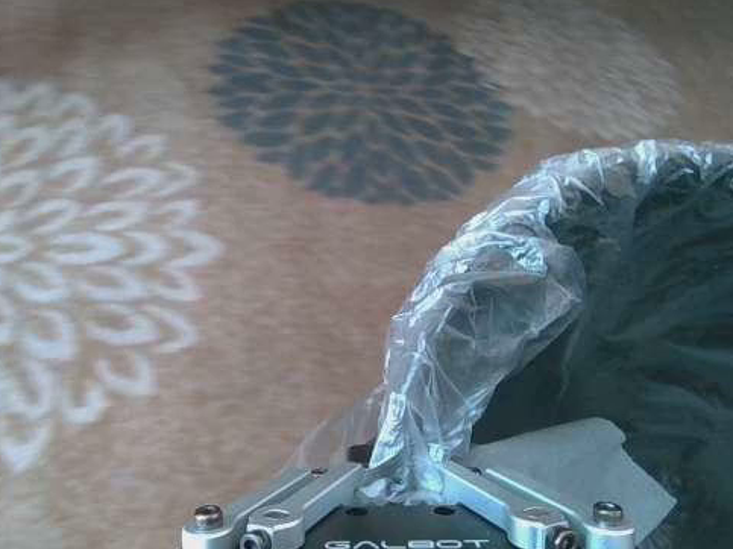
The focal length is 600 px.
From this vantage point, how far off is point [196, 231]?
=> Point [196, 231] sits about 58.2 centimetres away.
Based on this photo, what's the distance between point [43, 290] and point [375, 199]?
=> Roughly 33.7 centimetres.
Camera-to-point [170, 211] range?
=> Close to 58.9 centimetres.
